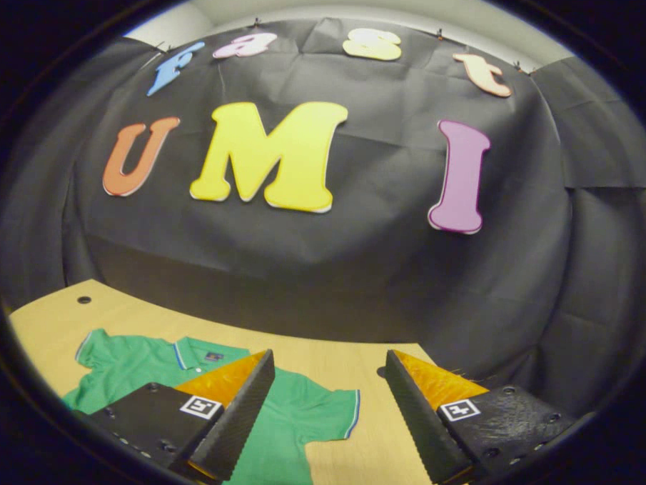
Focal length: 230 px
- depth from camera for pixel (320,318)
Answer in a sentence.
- From where the picture was taken, pixel (320,318) is about 0.522 m away.
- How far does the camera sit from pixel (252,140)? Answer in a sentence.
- From where the picture was taken, pixel (252,140) is about 0.483 m away.
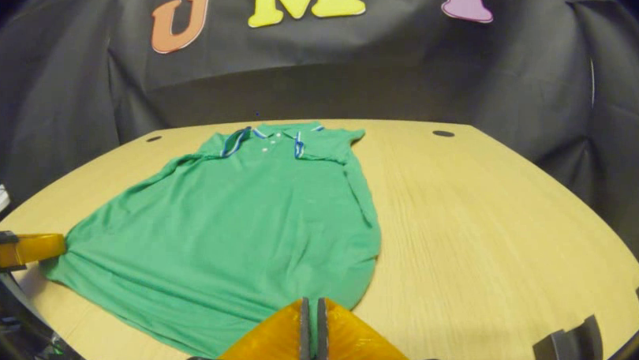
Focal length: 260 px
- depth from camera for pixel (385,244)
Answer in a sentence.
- From where the picture was taken, pixel (385,244) is about 0.222 m away.
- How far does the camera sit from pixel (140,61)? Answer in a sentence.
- From where the picture was taken, pixel (140,61) is about 0.700 m away.
